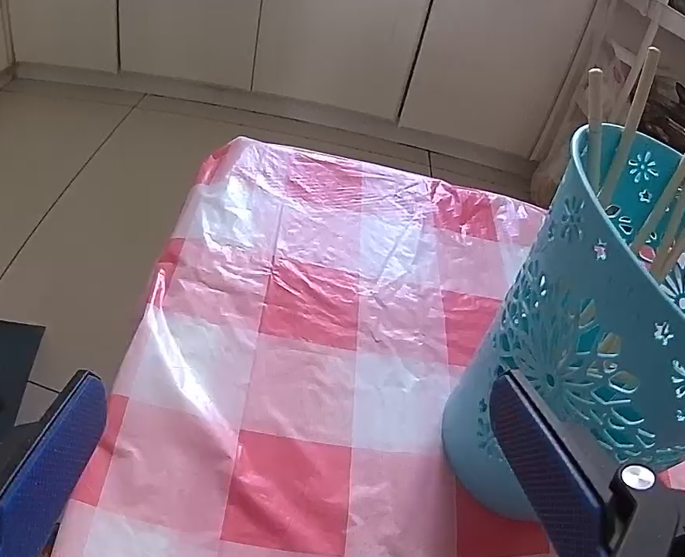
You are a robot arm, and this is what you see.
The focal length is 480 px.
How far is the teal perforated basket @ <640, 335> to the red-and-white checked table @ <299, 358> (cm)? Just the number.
17
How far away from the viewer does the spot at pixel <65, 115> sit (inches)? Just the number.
40
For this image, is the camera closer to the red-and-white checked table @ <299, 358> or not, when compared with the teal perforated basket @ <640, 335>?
No
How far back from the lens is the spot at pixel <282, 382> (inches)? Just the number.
9
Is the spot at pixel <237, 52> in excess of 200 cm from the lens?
No
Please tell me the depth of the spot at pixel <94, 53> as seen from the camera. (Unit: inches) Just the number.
41
